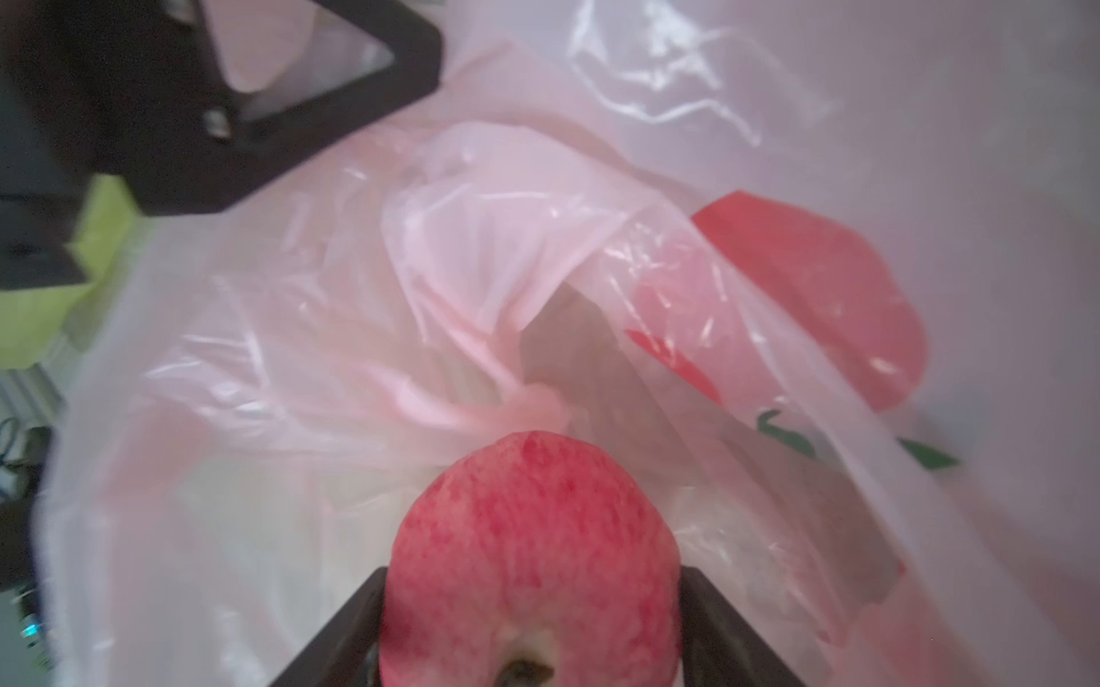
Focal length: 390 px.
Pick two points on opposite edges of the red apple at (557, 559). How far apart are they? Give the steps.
Actual size ≈ 6.4 cm
Edge pixels: (391, 559), (679, 559)
Apparent size = 679 - 391 = 288 px
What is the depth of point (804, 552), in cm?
13.8
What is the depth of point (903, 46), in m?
0.129
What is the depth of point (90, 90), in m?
0.091
